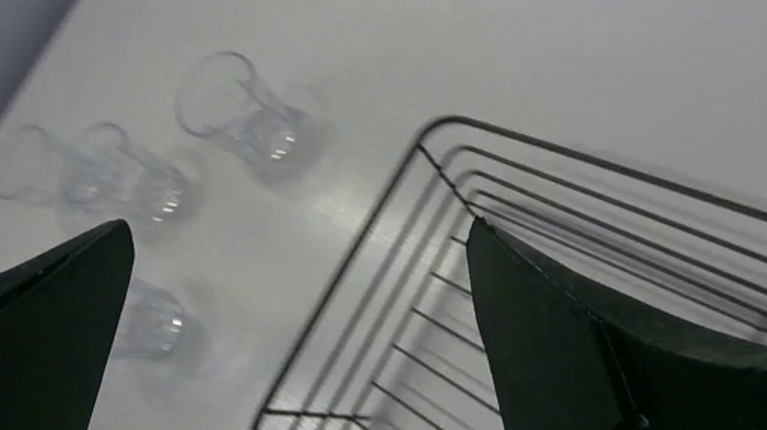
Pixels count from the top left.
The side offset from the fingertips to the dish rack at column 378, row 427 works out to 4.9 cm right.
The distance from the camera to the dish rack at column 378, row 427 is 43.4 cm.
